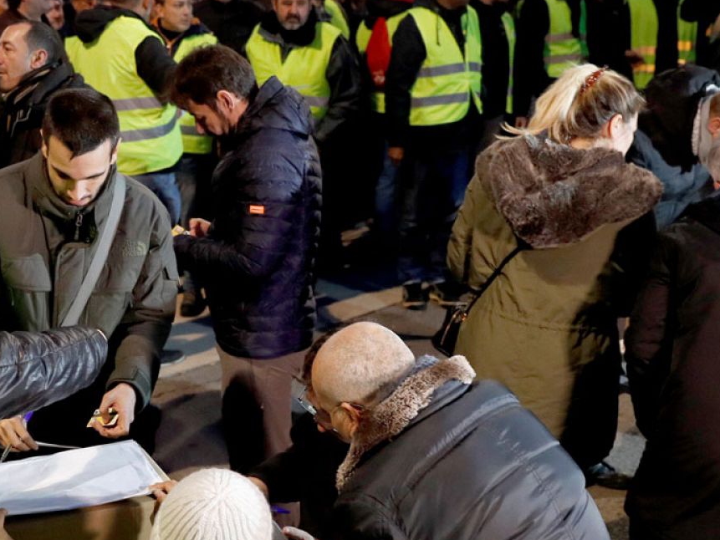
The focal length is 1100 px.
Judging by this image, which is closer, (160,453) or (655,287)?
(655,287)

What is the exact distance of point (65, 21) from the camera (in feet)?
28.1

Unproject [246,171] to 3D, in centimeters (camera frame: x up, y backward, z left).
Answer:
(34, -385, 40)

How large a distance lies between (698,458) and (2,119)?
11.1ft

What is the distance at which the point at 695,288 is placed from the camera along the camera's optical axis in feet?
10.6

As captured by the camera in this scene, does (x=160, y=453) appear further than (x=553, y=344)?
Yes

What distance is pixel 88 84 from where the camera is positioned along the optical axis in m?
6.00

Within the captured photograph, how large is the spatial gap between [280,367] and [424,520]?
1919 millimetres

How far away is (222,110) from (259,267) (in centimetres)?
57

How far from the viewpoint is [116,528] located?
2652mm

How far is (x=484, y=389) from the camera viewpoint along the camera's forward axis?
250cm

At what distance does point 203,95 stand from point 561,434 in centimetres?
169

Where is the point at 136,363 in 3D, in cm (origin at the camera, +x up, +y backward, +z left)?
(-29, -341, 70)

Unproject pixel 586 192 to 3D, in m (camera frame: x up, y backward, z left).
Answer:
(0.24, -3.48, -0.69)

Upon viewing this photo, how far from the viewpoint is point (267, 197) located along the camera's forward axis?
3840mm

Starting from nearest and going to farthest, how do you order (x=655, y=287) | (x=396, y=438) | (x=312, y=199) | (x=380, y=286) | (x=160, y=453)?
(x=396, y=438), (x=655, y=287), (x=312, y=199), (x=160, y=453), (x=380, y=286)

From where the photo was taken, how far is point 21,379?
234 cm

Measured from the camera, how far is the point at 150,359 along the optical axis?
3.47 m

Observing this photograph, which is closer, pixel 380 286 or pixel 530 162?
pixel 530 162

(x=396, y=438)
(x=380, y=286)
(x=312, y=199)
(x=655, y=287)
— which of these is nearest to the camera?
(x=396, y=438)

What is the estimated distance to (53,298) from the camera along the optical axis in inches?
132

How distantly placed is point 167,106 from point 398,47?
1.66 meters

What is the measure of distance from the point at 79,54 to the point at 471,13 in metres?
2.66
